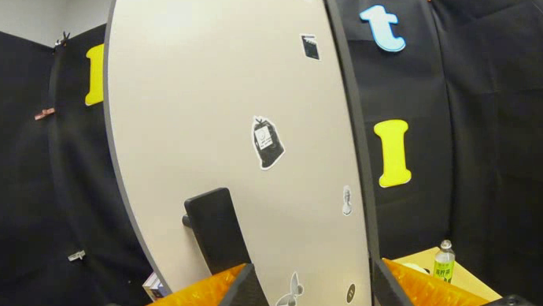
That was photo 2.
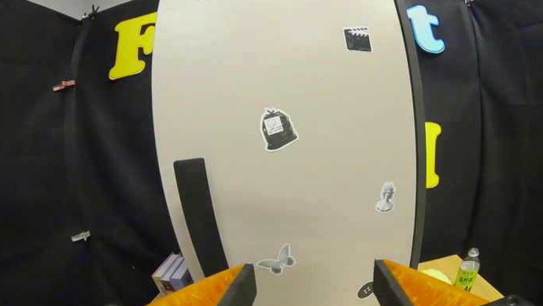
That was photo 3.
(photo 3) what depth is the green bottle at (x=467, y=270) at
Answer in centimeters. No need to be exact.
47

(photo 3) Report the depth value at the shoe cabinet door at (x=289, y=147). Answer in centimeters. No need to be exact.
30

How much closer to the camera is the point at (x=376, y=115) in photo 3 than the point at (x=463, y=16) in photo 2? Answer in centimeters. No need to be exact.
36

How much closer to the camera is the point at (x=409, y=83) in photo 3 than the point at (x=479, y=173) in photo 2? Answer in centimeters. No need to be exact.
44

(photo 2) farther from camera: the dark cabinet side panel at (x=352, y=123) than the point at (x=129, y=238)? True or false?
false

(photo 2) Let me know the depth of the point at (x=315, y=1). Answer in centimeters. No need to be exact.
36

